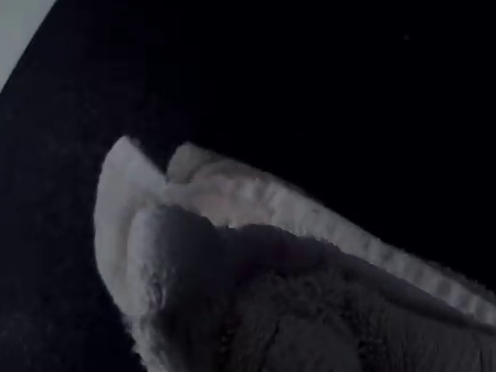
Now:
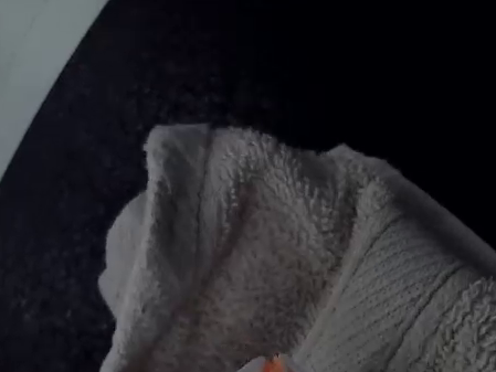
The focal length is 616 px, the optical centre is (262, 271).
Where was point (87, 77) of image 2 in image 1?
[34, 83]
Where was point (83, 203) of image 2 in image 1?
[36, 181]
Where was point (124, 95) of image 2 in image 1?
[67, 93]
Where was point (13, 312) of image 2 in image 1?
out of view
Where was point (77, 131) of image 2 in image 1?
[28, 127]
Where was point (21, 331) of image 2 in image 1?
out of view
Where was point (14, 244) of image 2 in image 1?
out of view
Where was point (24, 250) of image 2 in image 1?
out of view
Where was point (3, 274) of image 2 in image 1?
out of view
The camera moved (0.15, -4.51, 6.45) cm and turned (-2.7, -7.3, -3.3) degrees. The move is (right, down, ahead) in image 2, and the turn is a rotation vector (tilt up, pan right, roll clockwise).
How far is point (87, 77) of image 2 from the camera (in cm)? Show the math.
Same point in image 1: (34, 83)
Lens distortion: too large to triangulate
Estimated depth ~ 34.7 cm
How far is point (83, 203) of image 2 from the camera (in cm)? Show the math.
Same point in image 1: (36, 181)
Lens distortion: too large to triangulate
Estimated depth ~ 30.8 cm
